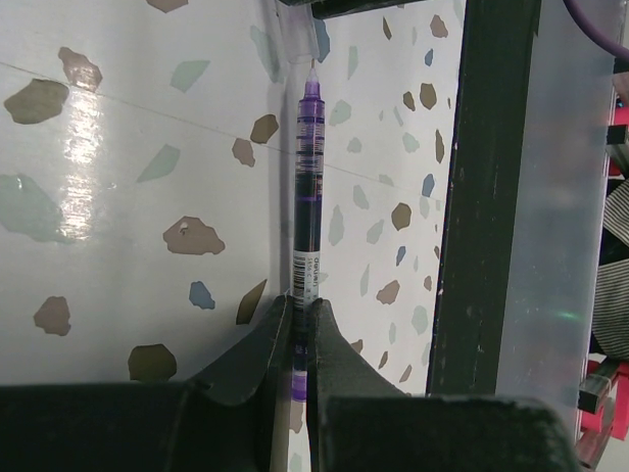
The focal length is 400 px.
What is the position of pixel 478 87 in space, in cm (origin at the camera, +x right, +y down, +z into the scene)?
(11.0, -10.0, 26.4)

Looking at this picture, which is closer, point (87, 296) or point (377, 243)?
point (87, 296)

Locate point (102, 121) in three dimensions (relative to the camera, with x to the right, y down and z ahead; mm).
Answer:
(-55, -30, 104)

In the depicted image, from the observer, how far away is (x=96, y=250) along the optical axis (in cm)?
10.5

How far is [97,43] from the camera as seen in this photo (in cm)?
10.2

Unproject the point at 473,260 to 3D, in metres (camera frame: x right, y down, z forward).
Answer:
(0.111, 0.017, 0.276)

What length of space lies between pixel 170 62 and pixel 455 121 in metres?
0.19

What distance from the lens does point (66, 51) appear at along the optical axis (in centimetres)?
9.7

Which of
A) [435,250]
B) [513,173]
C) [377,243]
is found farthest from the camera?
[513,173]

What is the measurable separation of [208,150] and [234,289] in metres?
0.05

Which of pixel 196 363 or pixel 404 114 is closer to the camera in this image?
pixel 196 363

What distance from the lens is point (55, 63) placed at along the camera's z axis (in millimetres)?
96

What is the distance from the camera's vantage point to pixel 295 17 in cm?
14.3

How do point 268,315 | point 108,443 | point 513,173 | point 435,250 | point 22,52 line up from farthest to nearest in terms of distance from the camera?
1. point 513,173
2. point 435,250
3. point 268,315
4. point 22,52
5. point 108,443

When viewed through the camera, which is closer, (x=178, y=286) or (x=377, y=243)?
(x=178, y=286)

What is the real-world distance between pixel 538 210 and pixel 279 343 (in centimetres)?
35.8

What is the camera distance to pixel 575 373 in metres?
0.58

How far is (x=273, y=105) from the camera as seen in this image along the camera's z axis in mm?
144

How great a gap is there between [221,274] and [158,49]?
6.9cm

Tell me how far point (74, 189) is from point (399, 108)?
155 mm

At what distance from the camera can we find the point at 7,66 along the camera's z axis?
89 mm

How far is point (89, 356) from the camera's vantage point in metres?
0.10

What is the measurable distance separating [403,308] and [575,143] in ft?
1.28
